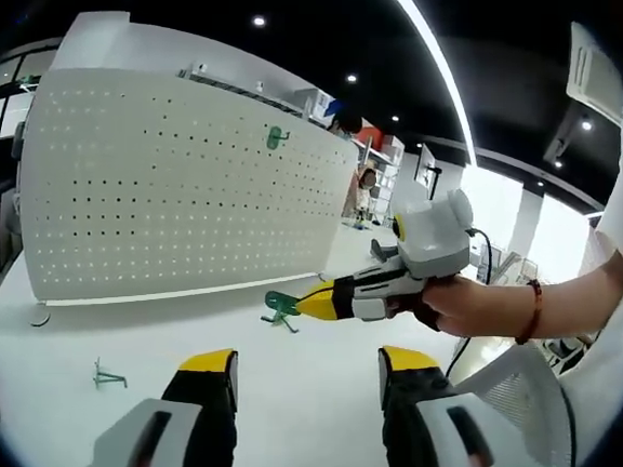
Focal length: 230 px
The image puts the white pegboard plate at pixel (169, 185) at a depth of 30 cm.
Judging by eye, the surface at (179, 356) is 24 cm from the camera.
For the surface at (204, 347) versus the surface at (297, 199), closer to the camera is the surface at (204, 347).
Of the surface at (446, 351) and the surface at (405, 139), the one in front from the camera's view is the surface at (446, 351).
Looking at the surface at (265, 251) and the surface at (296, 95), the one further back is the surface at (296, 95).
